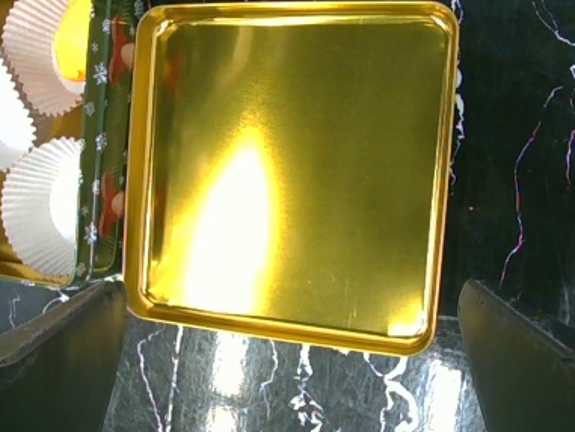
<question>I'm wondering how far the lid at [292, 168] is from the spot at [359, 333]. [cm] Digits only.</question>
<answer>9.5</answer>
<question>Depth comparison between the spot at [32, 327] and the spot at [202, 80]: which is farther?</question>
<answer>spot at [202, 80]</answer>
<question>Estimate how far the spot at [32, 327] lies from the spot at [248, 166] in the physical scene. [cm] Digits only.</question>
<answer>22.5</answer>
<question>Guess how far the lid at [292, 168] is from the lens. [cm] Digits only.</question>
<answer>31.9</answer>
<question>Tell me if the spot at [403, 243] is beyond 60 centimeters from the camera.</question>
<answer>no</answer>
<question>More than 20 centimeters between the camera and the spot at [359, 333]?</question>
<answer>yes</answer>
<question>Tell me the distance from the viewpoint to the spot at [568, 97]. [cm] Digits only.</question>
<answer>27.9</answer>
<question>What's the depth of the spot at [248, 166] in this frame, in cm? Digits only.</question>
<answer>32.7</answer>
